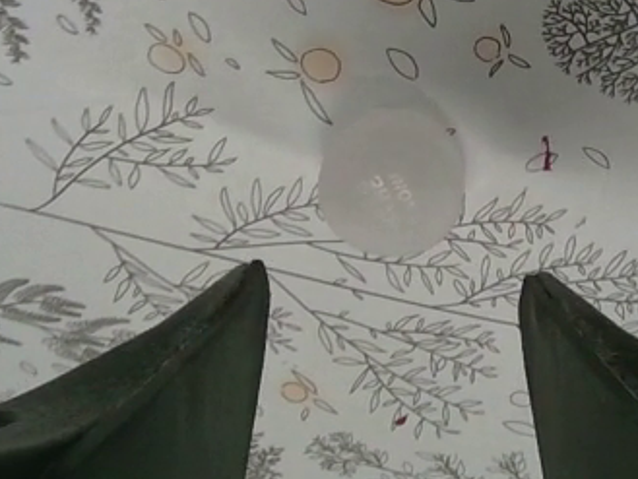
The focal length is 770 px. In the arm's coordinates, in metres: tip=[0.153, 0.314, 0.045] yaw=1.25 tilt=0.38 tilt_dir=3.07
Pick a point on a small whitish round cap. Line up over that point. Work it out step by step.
Small whitish round cap: at (390, 175)
Spot straight below the gripper: (408, 198)
Gap right in the image ≈ -0.004 m
Gap up in the image ≈ 0.006 m
Image right, in the arm's axes = (cos(yaw), sin(yaw)) = (cos(1.25), sin(1.25)) = (0.315, 0.949)
Image up, in the arm's axes = (-sin(yaw), cos(yaw)) = (-0.949, 0.315)
Move = gap right · image right + gap up · image up = -0.004 · (0.315, 0.949) + 0.006 · (-0.949, 0.315) = (-0.007, -0.002) m
Goal = tip + move = (0.153, 0.314) + (-0.007, -0.002) = (0.146, 0.312) m
Length of the move = √((-0.007)² + (-0.002)²) = 0.007 m
Lined up before moving (within 0.02 m)? 0.007 < 0.02, so yes
